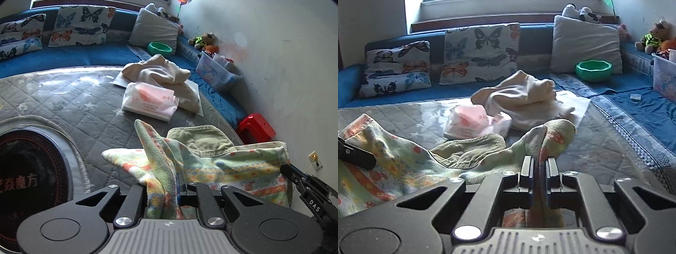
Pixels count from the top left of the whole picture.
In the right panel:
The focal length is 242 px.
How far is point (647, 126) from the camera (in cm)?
110.7
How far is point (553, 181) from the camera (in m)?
0.10
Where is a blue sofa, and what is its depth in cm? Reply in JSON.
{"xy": [652, 113], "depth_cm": 122.2}
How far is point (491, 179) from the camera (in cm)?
9.0
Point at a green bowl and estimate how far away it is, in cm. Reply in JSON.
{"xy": [593, 69], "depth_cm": 180.2}
